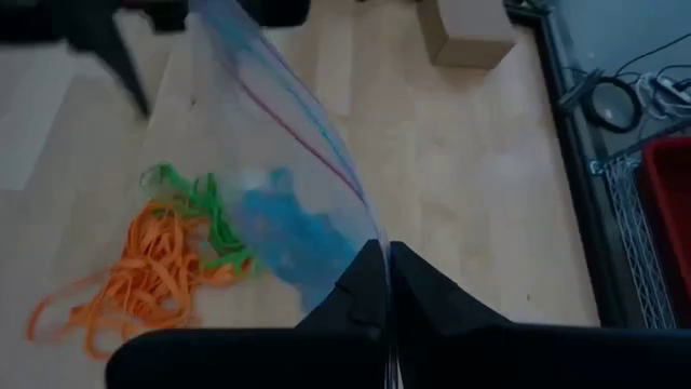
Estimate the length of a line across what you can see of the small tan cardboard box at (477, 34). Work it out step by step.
Actual size ≈ 12.3 cm
Edge pixels: (423, 34), (514, 34)
Size in the image = 514 - 423 = 91 px
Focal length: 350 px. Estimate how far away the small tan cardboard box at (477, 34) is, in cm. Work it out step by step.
Distance from the camera = focal length * actual size / size in the image = 350 * 12.3 / 91 = 47.3 cm
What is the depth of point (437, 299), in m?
0.07
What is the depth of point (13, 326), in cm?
27.6
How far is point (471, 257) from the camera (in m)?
0.39
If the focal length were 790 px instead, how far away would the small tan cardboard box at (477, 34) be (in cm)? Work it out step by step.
Distance from the camera = focal length * actual size / size in the image = 790 * 12.3 / 91 = 106.8 cm
